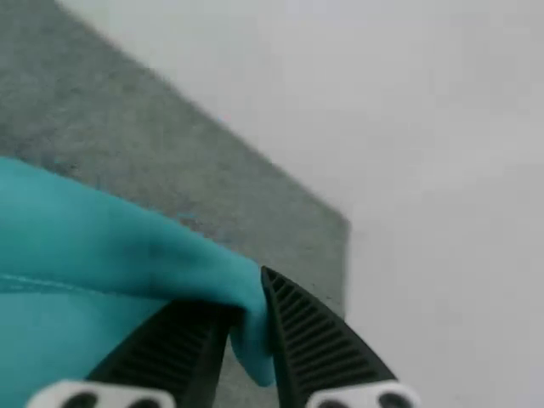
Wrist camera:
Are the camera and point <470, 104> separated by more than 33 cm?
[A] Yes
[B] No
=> A
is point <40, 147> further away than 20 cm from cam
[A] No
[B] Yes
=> B
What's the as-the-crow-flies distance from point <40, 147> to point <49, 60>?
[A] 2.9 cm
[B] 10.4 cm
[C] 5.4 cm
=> B
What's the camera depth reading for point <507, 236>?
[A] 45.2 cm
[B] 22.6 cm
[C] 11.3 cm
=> A
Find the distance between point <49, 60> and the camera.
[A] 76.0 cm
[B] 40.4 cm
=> B
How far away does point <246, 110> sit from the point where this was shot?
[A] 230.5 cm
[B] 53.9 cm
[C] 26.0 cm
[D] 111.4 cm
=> B
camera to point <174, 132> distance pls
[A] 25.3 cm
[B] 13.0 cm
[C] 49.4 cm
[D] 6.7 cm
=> C
